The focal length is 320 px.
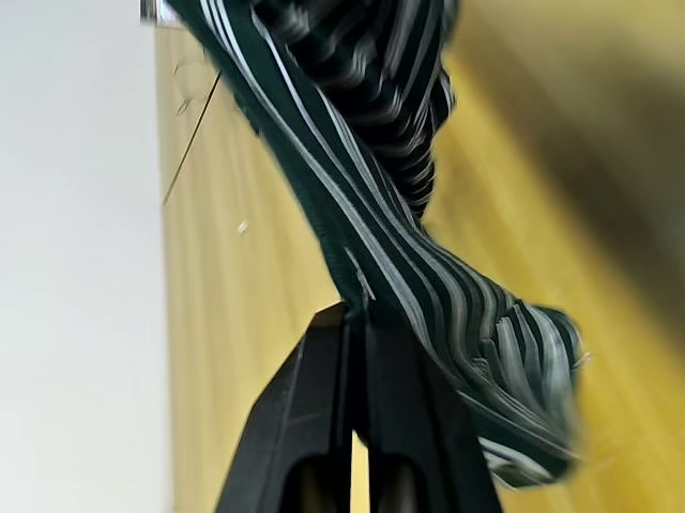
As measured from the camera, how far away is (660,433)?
21.6 centimetres

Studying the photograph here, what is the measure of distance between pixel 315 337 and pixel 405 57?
0.12 m

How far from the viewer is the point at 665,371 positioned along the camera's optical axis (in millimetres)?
219

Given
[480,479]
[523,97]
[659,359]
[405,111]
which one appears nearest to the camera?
[480,479]

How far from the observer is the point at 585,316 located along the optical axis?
0.835ft

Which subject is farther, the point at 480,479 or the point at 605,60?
the point at 605,60

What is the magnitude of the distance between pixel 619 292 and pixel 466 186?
16.4 centimetres

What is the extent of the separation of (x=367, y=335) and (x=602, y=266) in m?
0.26

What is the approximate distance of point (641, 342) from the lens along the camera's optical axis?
0.23 meters

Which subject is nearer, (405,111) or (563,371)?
(405,111)

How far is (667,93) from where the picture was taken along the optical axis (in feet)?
0.77

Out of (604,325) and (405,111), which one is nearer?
(405,111)

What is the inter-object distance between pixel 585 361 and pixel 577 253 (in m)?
0.09

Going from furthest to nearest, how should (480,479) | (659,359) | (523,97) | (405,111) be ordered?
(523,97)
(659,359)
(405,111)
(480,479)

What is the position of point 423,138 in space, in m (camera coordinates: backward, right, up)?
(-0.158, 0.037, 0.068)

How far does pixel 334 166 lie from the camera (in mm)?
105

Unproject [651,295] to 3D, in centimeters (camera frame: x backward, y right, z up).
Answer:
(-23.0, 21.6, -1.2)

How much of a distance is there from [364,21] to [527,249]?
0.793ft

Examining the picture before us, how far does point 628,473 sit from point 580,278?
143mm

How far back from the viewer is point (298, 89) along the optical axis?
0.10m

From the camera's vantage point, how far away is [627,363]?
23.3cm

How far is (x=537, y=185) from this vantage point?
292 millimetres

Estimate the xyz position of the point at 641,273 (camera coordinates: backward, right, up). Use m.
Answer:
(-0.235, 0.214, 0.004)
